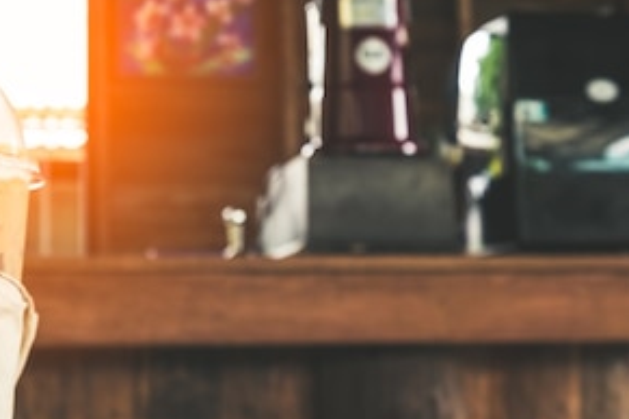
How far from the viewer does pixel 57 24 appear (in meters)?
5.38

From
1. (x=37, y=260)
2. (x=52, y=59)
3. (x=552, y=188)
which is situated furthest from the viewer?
(x=52, y=59)

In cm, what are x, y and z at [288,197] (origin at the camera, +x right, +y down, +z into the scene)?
(-5, -2, 233)

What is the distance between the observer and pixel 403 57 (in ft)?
7.44

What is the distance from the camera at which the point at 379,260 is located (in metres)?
2.02

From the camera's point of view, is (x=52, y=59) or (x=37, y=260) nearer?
(x=37, y=260)

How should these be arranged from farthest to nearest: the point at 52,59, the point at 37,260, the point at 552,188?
the point at 52,59 > the point at 552,188 > the point at 37,260

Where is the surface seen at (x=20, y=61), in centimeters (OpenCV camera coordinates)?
(-120, -60, 535)

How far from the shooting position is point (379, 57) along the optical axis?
7.36 feet

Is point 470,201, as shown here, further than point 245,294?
Yes

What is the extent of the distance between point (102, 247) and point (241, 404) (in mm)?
3268

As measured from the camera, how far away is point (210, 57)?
5.33 meters

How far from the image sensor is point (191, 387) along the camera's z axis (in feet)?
6.51

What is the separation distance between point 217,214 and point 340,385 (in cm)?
334

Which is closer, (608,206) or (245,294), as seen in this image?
(245,294)

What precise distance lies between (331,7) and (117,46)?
3104mm

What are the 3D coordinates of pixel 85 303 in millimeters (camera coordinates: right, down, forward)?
(-329, 135, 1911)

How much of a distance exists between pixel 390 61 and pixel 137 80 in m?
3.17

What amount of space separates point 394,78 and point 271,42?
3207mm

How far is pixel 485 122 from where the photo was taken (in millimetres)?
2503

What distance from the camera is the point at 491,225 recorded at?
249 centimetres

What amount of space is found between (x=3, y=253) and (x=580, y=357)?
1.44 m

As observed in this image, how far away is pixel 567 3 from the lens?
225 inches
